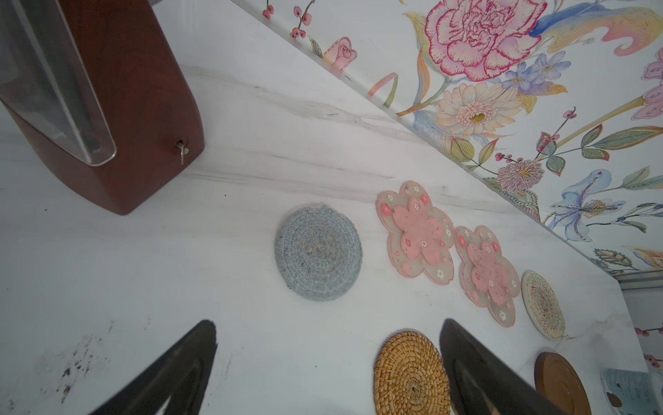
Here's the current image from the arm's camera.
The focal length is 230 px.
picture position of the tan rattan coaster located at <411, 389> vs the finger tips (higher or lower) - lower
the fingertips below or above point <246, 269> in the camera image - below
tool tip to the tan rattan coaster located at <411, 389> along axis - 8.1 centimeters
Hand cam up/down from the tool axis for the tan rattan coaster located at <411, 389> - down
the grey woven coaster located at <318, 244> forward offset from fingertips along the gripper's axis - 16.2 centimeters
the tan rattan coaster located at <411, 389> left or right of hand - right
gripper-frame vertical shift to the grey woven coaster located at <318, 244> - down: 7.6 centimeters
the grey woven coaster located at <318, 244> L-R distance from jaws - left: 0.8 centimeters
